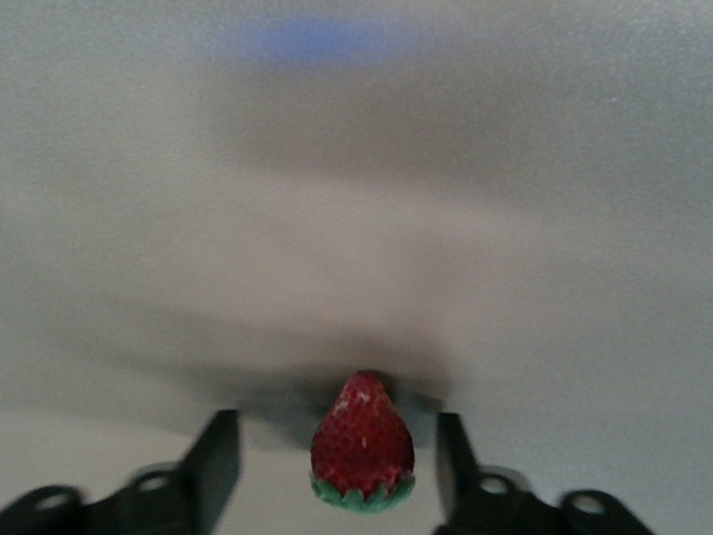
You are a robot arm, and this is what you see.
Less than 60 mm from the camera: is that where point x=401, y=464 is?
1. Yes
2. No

2

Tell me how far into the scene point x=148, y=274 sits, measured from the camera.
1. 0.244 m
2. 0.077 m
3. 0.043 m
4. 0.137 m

4

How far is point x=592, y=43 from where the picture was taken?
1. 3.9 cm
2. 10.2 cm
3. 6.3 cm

2

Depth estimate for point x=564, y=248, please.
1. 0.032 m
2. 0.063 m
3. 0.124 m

3

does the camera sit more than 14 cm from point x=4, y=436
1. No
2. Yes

2

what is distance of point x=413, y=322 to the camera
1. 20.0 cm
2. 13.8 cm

2

